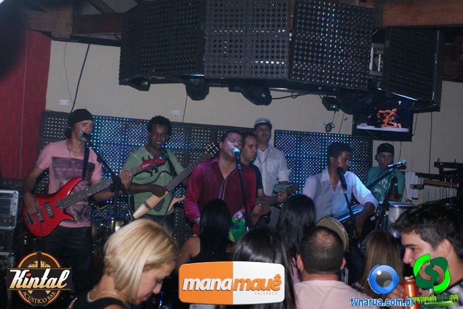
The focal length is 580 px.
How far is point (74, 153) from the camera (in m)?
4.05
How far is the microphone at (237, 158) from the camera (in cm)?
450.0
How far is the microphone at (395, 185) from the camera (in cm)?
540.0
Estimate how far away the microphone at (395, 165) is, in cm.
490.0
